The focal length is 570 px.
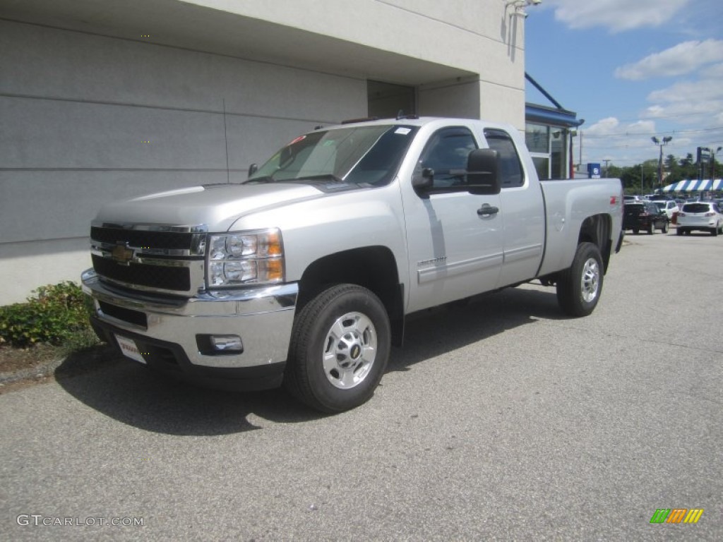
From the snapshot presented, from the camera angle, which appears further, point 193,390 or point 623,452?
point 193,390

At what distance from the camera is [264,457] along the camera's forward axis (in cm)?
348

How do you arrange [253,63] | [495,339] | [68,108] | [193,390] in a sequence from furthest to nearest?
1. [253,63]
2. [68,108]
3. [495,339]
4. [193,390]

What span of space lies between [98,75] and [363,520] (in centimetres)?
680

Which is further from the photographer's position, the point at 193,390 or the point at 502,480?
the point at 193,390

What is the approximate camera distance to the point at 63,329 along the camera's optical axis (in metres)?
5.50

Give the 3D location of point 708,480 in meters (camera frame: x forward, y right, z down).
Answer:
(3.15, 1.91, 1.15)

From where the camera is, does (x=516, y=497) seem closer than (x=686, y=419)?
Yes

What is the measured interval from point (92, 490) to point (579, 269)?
214 inches

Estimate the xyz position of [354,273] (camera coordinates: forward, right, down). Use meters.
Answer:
(4.44, -0.06, 0.02)

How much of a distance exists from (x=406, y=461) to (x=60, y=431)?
2.37 metres

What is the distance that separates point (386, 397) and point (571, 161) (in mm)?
18358

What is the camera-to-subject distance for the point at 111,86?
7.50 metres

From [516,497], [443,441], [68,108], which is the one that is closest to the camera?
[516,497]

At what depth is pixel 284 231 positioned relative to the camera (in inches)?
140

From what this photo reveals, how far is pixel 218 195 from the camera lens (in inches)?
158

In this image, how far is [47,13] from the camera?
6.81m

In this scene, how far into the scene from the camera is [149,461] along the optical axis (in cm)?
345

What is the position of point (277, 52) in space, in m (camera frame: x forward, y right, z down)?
(9.10, -1.33, -3.47)

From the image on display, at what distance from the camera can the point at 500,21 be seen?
41.2ft

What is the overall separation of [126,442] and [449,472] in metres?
2.07

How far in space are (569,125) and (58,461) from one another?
19097 mm

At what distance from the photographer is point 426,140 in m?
4.79
